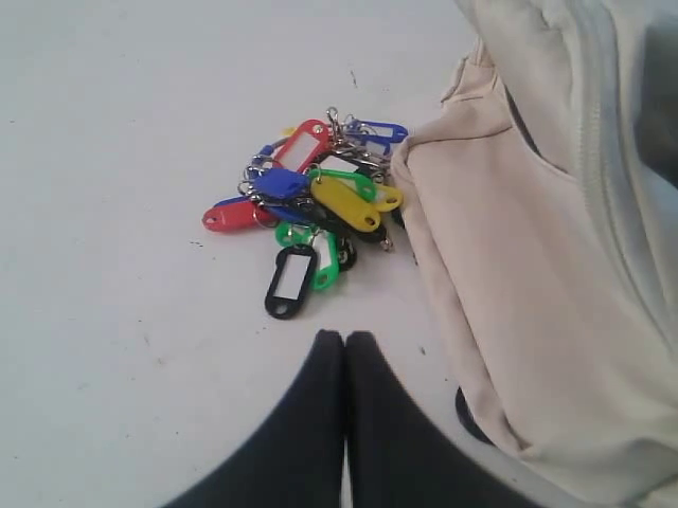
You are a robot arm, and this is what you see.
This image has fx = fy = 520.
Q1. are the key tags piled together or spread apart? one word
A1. piled

Q2. Say the depth of the duffel bag seen at (x=530, y=275). (in metres) No need to be exact.
A2. I'd estimate 0.25m.

Q3. Tell me the distance from the viewpoint to the point at (x=91, y=424). (in metres) No need to be exact.
A3. The depth is 0.22m.

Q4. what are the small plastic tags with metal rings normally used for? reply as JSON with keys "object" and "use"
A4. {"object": "key tag", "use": "labelling and identifying keys"}

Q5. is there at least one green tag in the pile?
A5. Yes, there's green in it

Q6. What's the z-distance of the key tags seen at (x=313, y=206) from the camera? (in metres) No need to be exact.
A6. It's 0.29m away.

